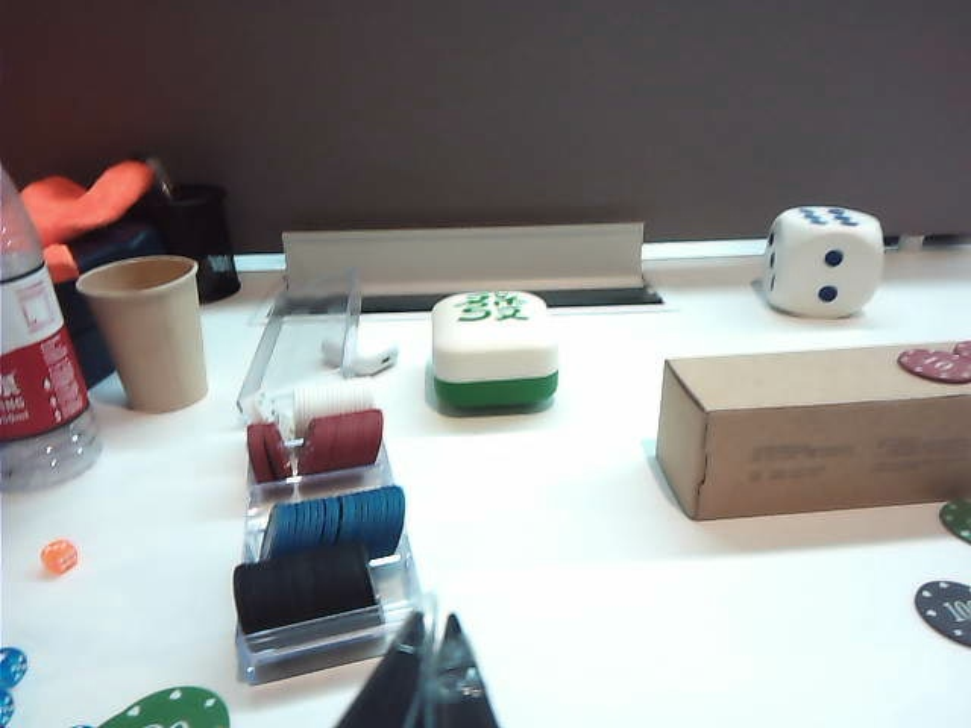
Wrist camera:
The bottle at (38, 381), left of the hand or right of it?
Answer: Left
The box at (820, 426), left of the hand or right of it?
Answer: Right
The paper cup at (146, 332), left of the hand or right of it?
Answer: Left
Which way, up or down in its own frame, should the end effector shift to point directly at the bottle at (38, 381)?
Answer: Down
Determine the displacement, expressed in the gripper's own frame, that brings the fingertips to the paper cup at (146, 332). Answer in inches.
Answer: Left 8.9 inches / down 4.8 inches / forward 13.5 inches
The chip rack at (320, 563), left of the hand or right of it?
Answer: Left
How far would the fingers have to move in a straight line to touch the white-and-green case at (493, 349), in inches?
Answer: 14.0 inches
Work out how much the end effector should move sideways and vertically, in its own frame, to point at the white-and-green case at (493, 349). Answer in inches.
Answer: Right 0.1 inches / down 5.0 inches
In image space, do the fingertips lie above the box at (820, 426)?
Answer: No
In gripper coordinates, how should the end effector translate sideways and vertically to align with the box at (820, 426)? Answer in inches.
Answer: Right 6.7 inches / down 4.7 inches
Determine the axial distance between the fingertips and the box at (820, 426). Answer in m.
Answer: 0.230 metres
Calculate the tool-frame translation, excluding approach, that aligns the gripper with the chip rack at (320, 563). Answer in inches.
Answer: Left 2.6 inches / down 5.2 inches
